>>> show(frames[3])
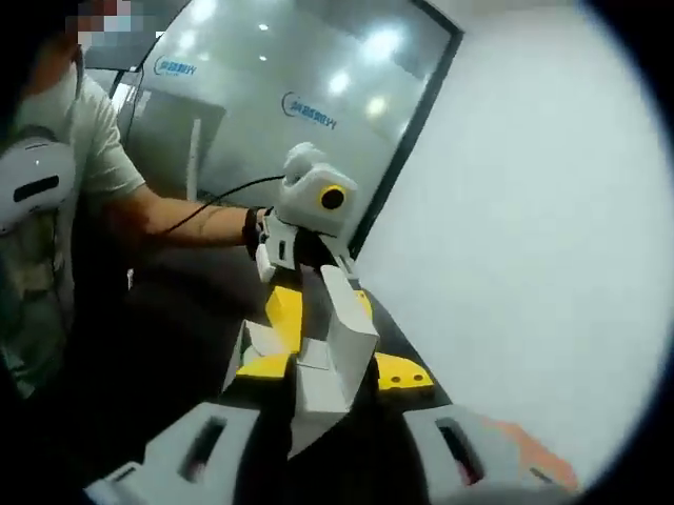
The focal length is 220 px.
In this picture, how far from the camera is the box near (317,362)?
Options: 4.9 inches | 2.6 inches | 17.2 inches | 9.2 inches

4.9 inches

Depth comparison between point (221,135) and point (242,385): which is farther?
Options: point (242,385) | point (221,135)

point (221,135)

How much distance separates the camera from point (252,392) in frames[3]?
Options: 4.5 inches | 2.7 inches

2.7 inches

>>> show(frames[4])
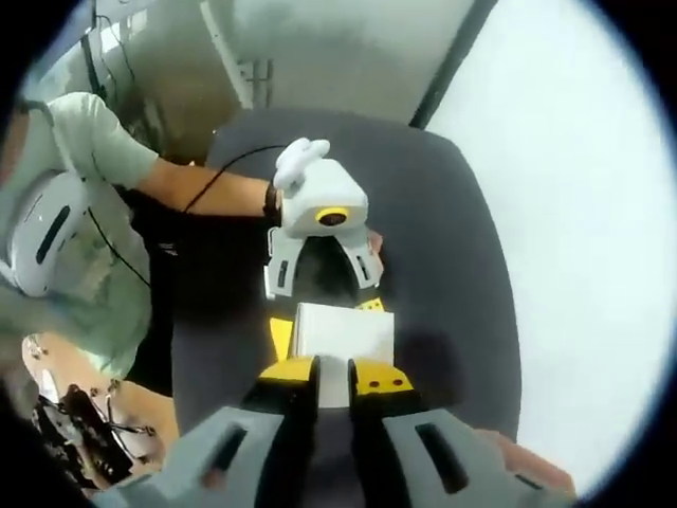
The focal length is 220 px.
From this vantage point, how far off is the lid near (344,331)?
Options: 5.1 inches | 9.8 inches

5.1 inches

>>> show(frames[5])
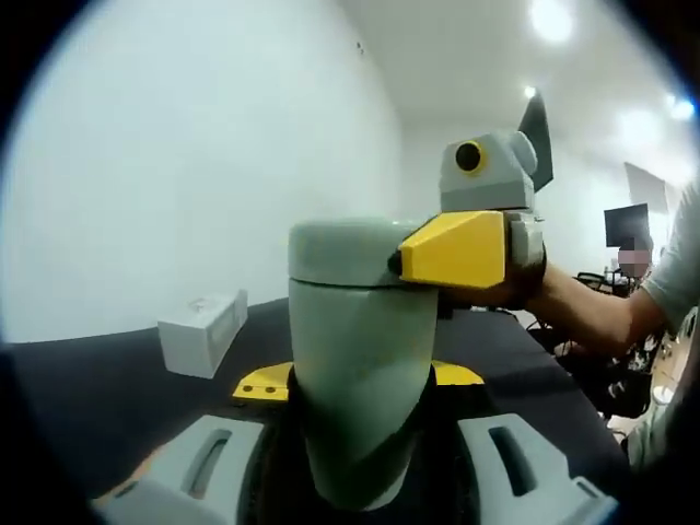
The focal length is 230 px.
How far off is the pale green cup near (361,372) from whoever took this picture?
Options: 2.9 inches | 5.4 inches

2.9 inches

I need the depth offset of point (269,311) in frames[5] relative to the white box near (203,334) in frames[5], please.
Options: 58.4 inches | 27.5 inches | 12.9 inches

12.9 inches

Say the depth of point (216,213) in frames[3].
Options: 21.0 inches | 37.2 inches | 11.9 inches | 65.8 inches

11.9 inches

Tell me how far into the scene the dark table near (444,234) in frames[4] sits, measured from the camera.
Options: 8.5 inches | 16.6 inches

16.6 inches

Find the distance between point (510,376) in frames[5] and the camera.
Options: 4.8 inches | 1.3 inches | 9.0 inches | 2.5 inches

9.0 inches

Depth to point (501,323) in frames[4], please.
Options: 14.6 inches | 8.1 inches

14.6 inches

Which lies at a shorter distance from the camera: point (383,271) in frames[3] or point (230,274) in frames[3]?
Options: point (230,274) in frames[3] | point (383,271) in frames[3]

point (230,274) in frames[3]

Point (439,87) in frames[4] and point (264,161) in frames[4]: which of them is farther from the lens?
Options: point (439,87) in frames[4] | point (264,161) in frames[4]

point (439,87) in frames[4]

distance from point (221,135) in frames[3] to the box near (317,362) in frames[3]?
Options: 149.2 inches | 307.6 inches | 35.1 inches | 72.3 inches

35.1 inches

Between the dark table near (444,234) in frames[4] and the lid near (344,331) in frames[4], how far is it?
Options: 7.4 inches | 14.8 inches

14.8 inches

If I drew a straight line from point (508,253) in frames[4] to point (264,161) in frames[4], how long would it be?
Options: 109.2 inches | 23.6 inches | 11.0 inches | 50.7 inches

23.6 inches

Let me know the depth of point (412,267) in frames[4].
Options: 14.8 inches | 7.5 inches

14.8 inches

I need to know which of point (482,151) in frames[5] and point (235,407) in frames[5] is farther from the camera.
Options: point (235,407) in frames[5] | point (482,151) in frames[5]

point (482,151) in frames[5]

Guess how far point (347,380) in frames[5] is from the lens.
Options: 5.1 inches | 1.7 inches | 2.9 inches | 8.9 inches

2.9 inches

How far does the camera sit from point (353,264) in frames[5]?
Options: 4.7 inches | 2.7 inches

2.7 inches

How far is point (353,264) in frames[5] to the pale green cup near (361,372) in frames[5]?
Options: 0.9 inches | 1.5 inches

1.5 inches

